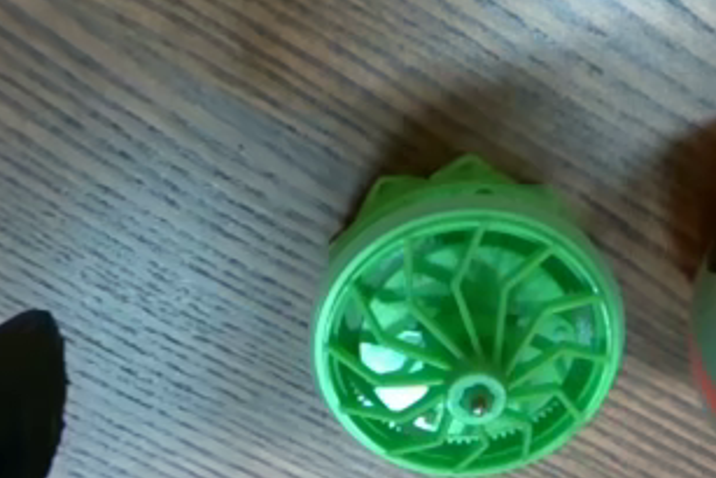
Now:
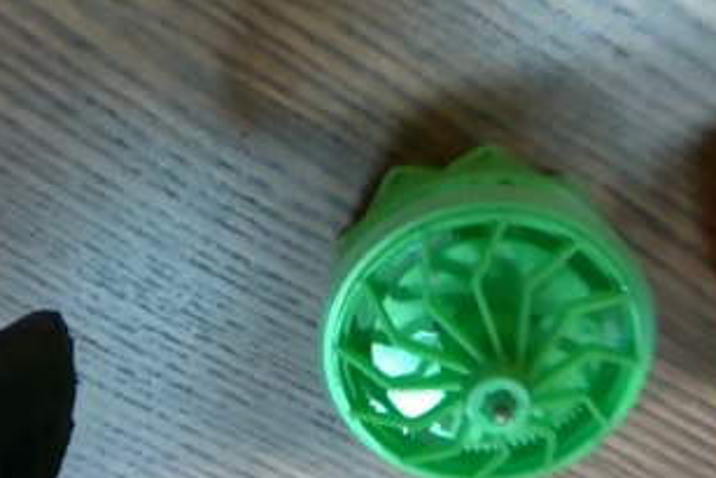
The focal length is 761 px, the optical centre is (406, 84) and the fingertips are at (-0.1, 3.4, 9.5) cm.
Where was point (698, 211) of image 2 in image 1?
[667, 216]
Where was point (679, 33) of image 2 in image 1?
[649, 51]
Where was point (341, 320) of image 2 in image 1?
[331, 321]
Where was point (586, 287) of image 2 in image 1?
[560, 289]
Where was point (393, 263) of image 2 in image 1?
[380, 267]
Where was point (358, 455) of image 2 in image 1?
[348, 450]
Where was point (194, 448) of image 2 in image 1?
[193, 444]
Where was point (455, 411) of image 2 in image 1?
[437, 405]
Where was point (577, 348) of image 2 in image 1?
[550, 346]
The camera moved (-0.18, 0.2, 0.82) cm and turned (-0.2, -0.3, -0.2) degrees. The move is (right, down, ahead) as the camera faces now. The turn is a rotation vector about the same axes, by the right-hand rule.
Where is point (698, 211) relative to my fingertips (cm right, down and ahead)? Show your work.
Match in image 1: (667, 216)
Lens distortion: small
Corrected for the turn = (667, 216) rotated by (0.2, 0.3, 0.2) degrees = (671, 214)
Shift in x = 671 - 698 = -27 px
Pixels from centre = 671 - 406 = 265 px
Depth = (focal length * move right - pixels from centre * move ahead) / shift = (761 * (-0.18) - 265 * 0.82) / (-27) = (-136.98 - 217.3) / (-27) = -354.28 / (-27) = 13.1 cm
Right of the camera = (x - centre x) * depth / focal length = (698 - 406) * 13.1 / 761 = 5.0 cm
Down from the camera = (y - centre y) * depth / focal length = (211 - 84) * 13.1 / 761 = 2.2 cm
From the fingertips = (right, down, depth) - fingertips = (5.0, 2.2, 13.1) - (-0.1, 3.4, 9.5) = (5.1, -1.2, 3.6) cm
If I closed now, would that point be between the fingertips? no
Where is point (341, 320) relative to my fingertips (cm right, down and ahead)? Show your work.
Match in image 1: (331, 321)
Lens distortion: small
Corrected for the turn = (331, 321) rotated by (0.2, 0.3, 0.2) degrees = (334, 318)
Shift in x = 334 - 341 = -7 px, too small to triangulate
Depth by eye ≈ 11.2 cm
Right of the camera = (x - centre x) * depth / focal length = (341 - 406) * 11.2 / 761 = -1.0 cm
Down from the camera = (y - centre y) * depth / focal length = (320 - 84) * 11.2 / 761 = 3.5 cm
From the fingertips = (right, down, depth) - fingertips = (-1.0, 3.5, 11.2) - (-0.1, 3.4, 9.5) = (-0.9, 0.1, 1.7) cm
If I closed now, would that point be between the fingertips? maybe
